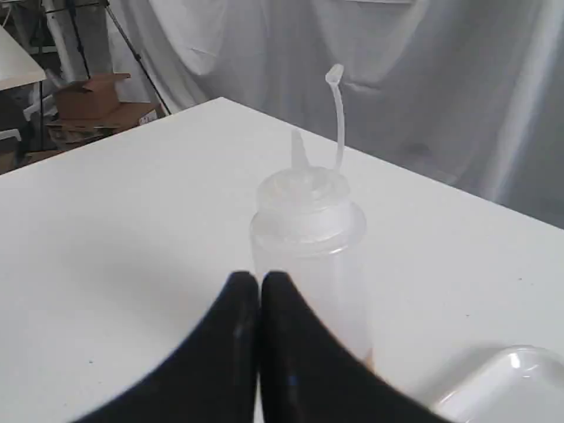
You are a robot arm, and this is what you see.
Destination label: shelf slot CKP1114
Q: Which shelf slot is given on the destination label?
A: The label gives shelf slot CKP1114.
Q: Guess how far the surface at (80, 335) is from the lens. (Unit: inches) A rough figure will do. Just the number.
A: 18
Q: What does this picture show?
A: It shows a dark gripper in front of a pale plastic squeeze bottle on a white table.
Q: Camera-to-surface at (408, 228) range in inches? A rough figure will do. Just the number.
A: 22
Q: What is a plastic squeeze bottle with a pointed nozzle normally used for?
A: It is normally used to squeeze out sauces or other liquids in a controlled way.
Q: Guess how far the bottle at pixel (309, 235) is from the lens. (Unit: inches) A rough figure will do. Just the number.
A: 11
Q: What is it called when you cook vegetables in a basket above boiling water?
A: Steaming.
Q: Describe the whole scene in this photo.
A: A translucent white squeeze bottle with a pointed nozzle stands on a large white table, with part of a pale tray or dish to its right. Dark gripper parts reach in from the bottom of the view. Behind the table there is a grey curtain, and some brown boxes sit in the far left corner.
Q: How much distance separates the camera from the surface at (455, 296) in inches? A rough figure will do. Just the number.
A: 19
